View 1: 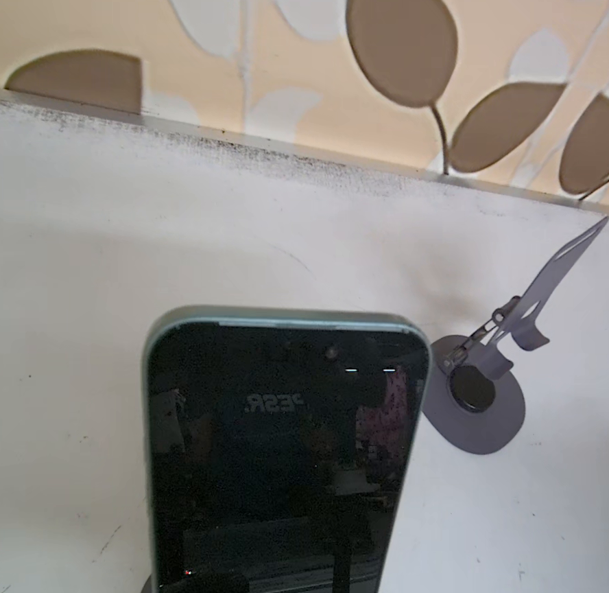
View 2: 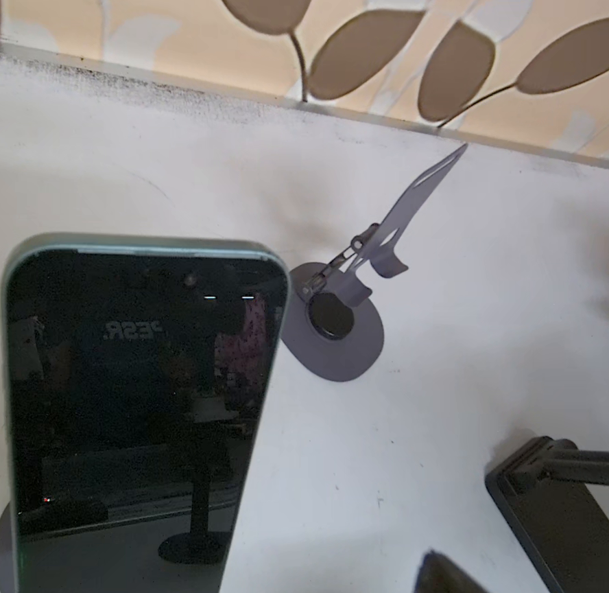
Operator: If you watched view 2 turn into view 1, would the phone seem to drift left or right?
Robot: Right
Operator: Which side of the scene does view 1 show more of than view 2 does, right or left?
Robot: Left
